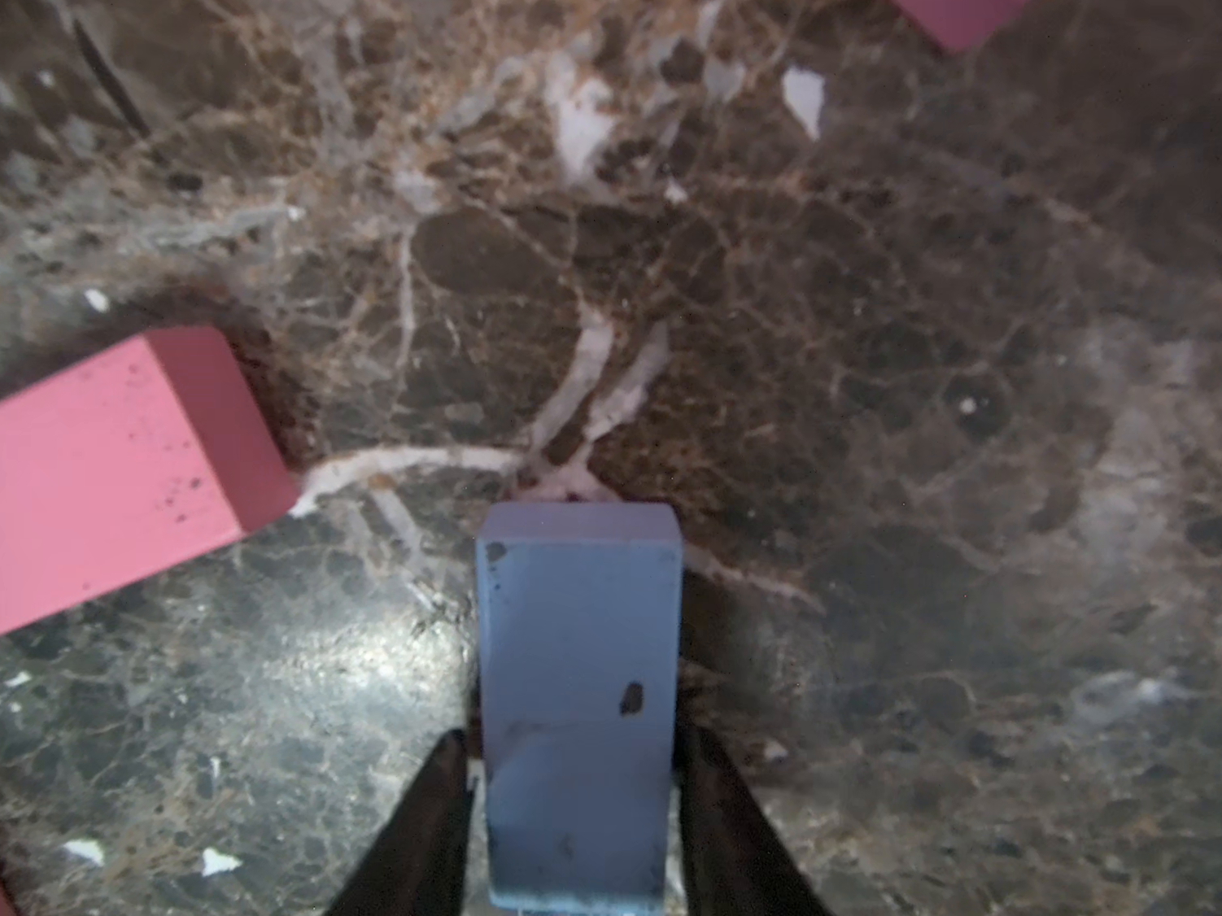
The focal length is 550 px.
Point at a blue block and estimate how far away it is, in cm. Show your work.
Pixel: (575, 564)
Edge pixels: (482, 708), (674, 708)
Size in pixels = 674 - 482 = 192 px
Real size ~ 2.8 cm
Distance from the camera = focal length * real size / size in pixels = 550 * 2.8 / 192 = 8.0 cm
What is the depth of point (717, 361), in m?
0.082
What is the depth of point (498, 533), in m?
0.077
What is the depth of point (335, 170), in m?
0.079
